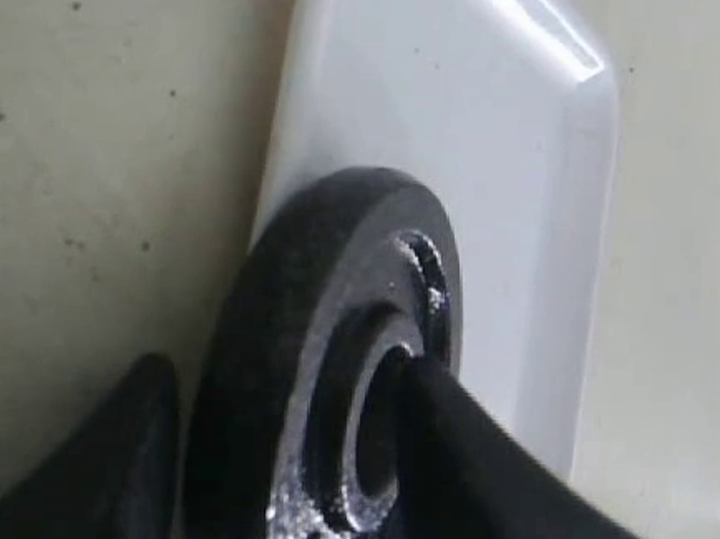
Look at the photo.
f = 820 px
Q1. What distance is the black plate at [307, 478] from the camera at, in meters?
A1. That's 0.135 m.

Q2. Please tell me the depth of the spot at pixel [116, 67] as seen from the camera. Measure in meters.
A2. Around 0.120 m.

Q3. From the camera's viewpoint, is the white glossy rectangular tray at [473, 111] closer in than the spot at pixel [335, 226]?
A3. no

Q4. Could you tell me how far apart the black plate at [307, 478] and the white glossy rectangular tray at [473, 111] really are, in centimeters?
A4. Approximately 12.8 cm.

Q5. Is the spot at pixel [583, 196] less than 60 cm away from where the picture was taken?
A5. yes

